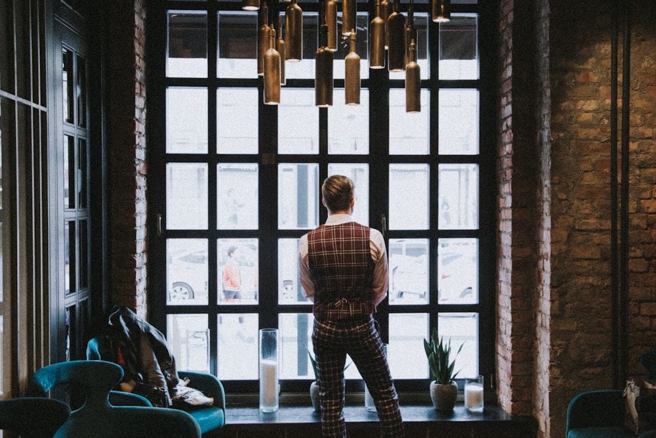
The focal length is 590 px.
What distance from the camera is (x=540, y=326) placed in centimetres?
384

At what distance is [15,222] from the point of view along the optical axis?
274 cm

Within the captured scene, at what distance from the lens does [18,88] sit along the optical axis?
279 centimetres

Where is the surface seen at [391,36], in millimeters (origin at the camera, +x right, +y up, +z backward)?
(226, 644, -2084)

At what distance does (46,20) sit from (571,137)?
3055 millimetres

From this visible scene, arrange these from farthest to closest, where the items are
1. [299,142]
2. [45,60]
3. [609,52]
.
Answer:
[299,142] → [609,52] → [45,60]

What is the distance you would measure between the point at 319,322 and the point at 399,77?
2041mm

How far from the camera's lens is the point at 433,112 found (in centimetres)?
430

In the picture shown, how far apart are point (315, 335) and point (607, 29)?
257 cm

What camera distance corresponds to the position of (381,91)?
429 centimetres

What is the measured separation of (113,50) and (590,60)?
3.05 m

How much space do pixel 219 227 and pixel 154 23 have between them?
1518 mm

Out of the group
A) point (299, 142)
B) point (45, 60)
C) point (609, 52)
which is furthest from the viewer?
point (299, 142)

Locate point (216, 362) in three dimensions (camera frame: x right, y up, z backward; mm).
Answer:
(-806, -1042, -4281)

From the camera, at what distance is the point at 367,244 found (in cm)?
307

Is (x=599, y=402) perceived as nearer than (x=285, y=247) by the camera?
Yes

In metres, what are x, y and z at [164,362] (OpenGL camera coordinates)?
(-0.99, -0.87, -3.57)

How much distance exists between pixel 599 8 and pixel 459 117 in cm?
113

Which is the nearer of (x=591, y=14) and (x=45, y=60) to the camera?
(x=45, y=60)

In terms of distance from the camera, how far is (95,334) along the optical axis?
11.6 ft

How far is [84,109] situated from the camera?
3627 millimetres

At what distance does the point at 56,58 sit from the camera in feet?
10.4

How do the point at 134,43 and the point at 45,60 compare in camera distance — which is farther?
the point at 134,43
